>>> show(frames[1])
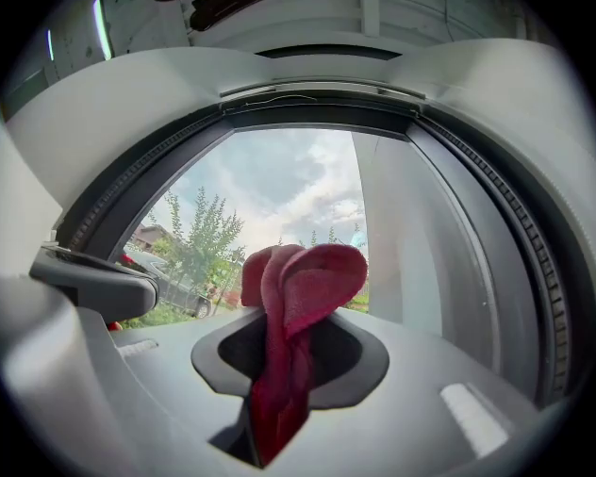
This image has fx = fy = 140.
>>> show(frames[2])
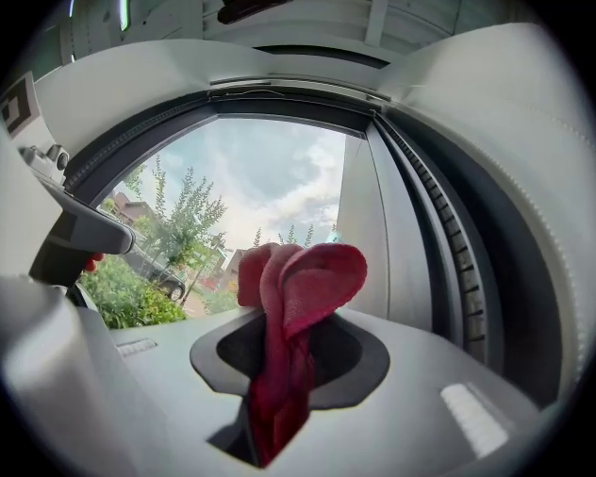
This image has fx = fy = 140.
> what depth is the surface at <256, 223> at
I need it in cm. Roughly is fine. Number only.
260
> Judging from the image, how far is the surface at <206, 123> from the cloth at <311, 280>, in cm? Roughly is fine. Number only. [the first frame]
55
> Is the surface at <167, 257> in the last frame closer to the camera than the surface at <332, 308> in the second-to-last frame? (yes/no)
no
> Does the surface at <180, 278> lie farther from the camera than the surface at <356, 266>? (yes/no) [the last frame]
yes
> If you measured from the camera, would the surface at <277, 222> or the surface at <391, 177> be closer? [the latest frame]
surface at <391, 177>
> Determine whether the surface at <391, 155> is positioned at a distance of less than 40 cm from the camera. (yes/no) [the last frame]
yes
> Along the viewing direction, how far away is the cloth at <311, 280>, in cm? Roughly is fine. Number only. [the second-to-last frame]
9
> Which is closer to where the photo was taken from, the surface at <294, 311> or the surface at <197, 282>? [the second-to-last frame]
surface at <294, 311>
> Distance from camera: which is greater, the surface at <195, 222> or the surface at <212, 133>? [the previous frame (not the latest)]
surface at <195, 222>
